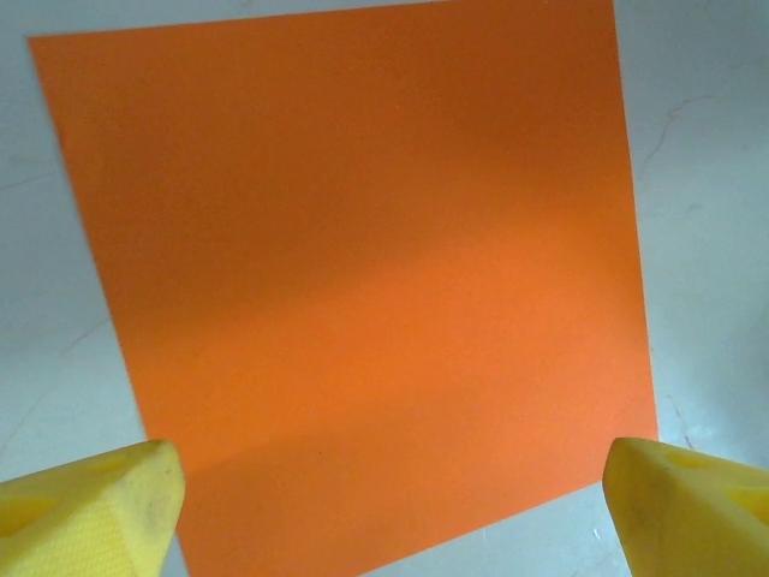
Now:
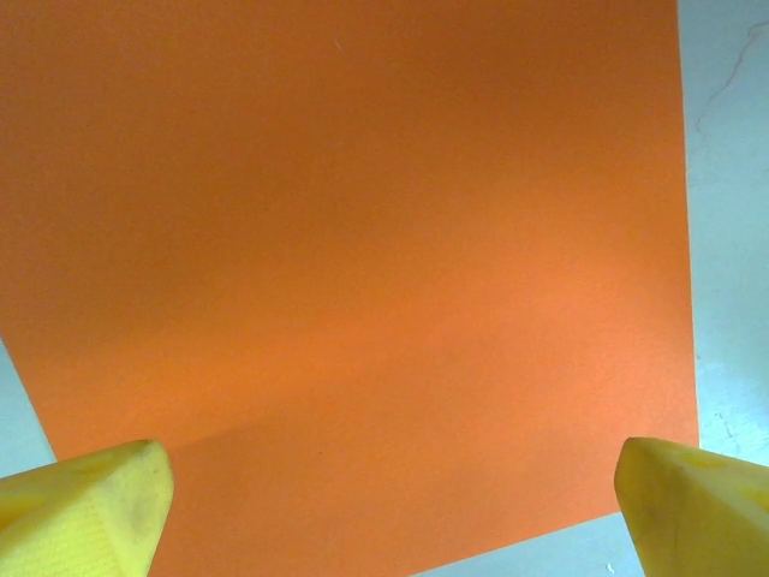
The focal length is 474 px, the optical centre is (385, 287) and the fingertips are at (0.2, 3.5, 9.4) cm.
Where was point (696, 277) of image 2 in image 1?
[646, 286]
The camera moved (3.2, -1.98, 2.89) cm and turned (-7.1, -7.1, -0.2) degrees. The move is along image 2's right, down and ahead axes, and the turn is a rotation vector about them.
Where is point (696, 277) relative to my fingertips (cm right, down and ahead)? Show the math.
Match in image 1: (646, 286)
Lens distortion: small
With the camera's turn undone = (646, 286) rotated by (7.1, 7.1, 0.2) degrees = (731, 225)
Shift in y = 225 - 277 = -52 px
Pixels from centre = 225 - 287 = -62 px
Depth = (focal length × move down - pixels from centre × move ahead) / shift = (474 × (-1.98) - (-62) × 2.89) / (-52) = (-938.52 - (-179.18)) / (-52) = -759.34 / (-52) = 14.6 cm
Right of the camera = (x - centre x) × depth / focal length = (696 - 385) × 14.6 / 474 = 9.6 cm
Down from the camera = (y - centre y) × depth / focal length = (277 - 287) × 14.6 / 474 = -0.3 cm
From the fingertips = (right, down, depth) - fingertips = (9.6, -0.3, 14.6) - (0.2, 3.5, 9.4) = (9.4, -3.8, 5.2) cm
Between the fingers? no
